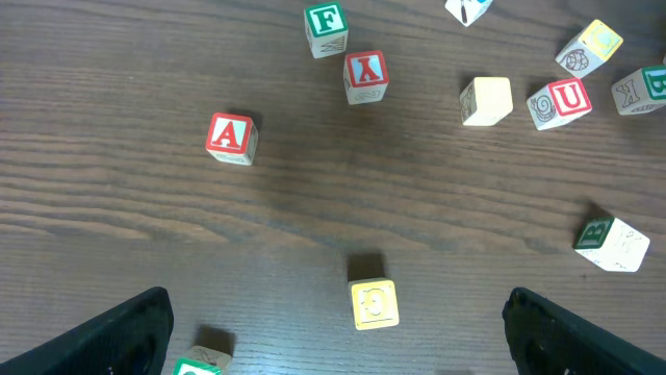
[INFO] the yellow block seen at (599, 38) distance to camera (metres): 0.283
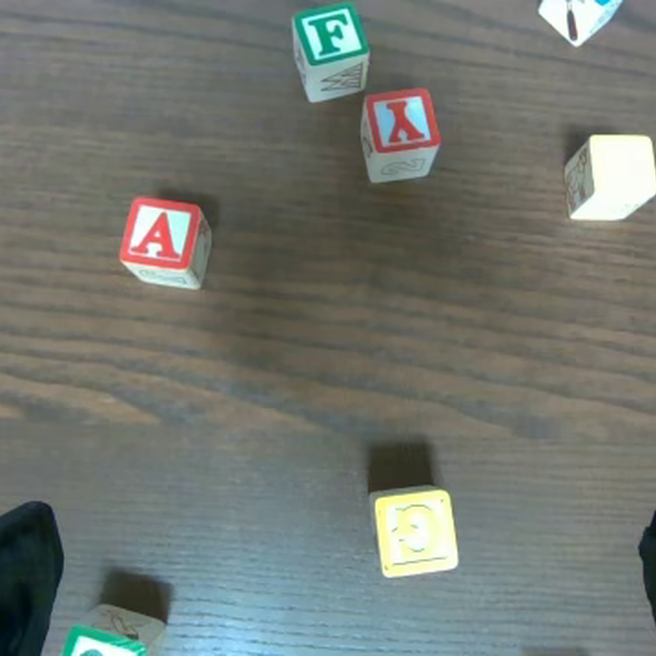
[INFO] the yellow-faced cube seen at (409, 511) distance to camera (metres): 0.232
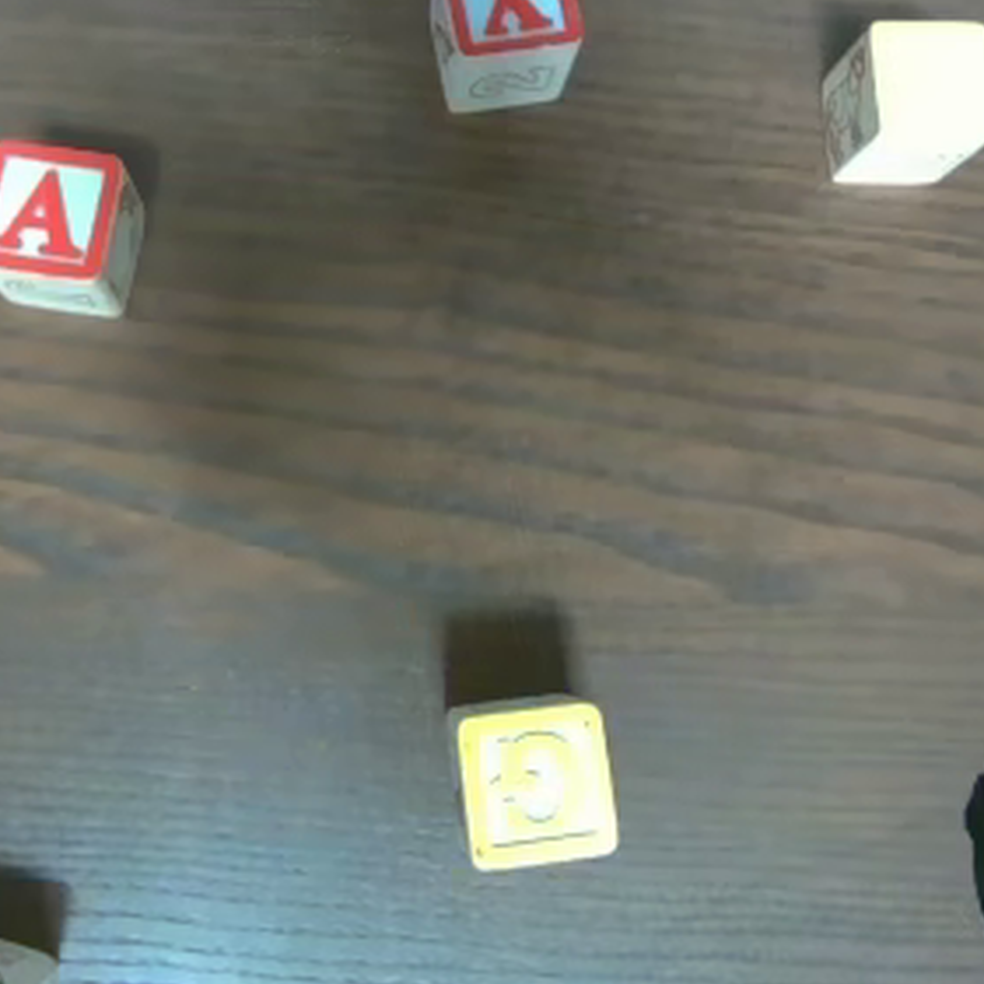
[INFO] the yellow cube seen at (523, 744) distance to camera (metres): 0.233
